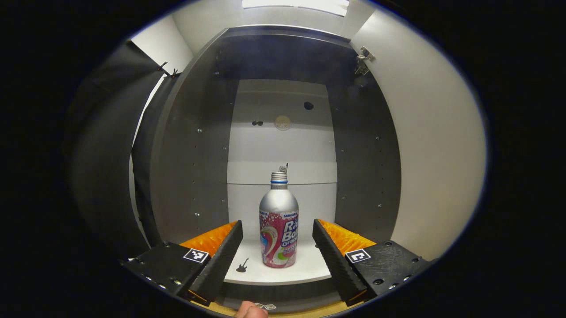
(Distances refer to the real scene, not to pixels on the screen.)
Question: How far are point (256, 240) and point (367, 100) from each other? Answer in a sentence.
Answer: The actual distance between point (256, 240) and point (367, 100) is close to 44.9 centimetres.

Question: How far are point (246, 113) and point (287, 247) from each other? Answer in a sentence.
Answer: The actual distance between point (246, 113) and point (287, 247) is close to 40.9 centimetres.

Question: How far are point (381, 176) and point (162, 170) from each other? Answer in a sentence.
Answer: The actual distance between point (381, 176) and point (162, 170) is close to 33.7 centimetres.

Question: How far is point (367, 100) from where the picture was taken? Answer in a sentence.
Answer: Point (367, 100) appears at a camera distance of 24.0 centimetres.

